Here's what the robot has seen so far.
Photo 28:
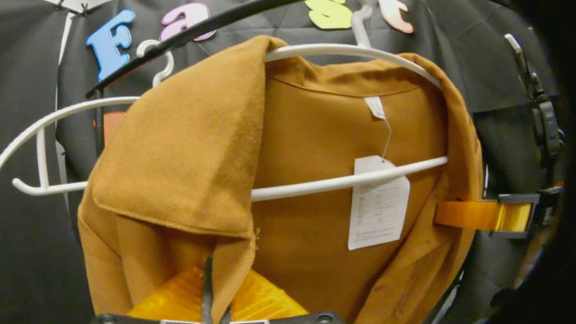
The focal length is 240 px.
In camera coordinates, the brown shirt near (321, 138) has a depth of 15.4 cm.
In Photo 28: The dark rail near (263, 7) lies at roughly 15.0 cm from the camera.
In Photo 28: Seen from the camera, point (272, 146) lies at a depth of 14.4 cm.
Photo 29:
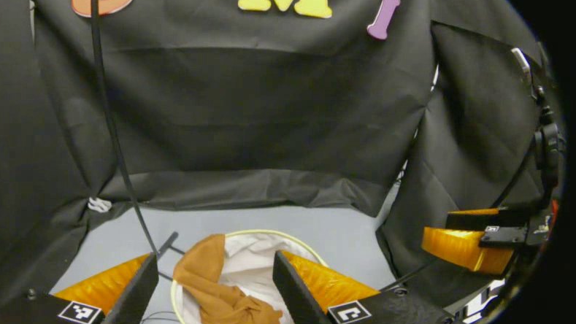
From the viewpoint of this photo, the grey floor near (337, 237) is 120.1 cm away.
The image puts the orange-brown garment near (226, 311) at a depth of 48.2 cm.
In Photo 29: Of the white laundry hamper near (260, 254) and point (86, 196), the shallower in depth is the white laundry hamper near (260, 254).
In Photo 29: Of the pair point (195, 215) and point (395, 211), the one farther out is point (395, 211).
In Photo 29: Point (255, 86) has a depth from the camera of 80.3 cm.
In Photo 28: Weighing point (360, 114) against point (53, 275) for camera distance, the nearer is point (360, 114).
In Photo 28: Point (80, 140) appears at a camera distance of 56.8 cm.
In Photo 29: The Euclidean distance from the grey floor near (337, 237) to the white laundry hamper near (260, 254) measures 69.4 cm.
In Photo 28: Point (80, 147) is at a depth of 57.0 cm.
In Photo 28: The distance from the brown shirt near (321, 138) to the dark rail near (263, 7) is 12.8 cm.
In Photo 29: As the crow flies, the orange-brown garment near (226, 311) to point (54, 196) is 87.2 cm.
